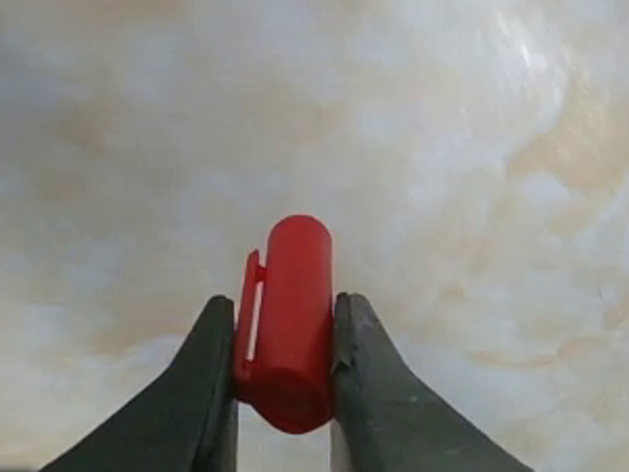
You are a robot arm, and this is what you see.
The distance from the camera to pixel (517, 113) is 22.2 cm.
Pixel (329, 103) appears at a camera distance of 22.1 cm.
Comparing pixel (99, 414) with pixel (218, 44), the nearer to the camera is pixel (218, 44).
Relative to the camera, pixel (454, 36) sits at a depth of 21.3 cm.
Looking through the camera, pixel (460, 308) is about 24.9 cm away.
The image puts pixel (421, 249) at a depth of 24.0 cm.
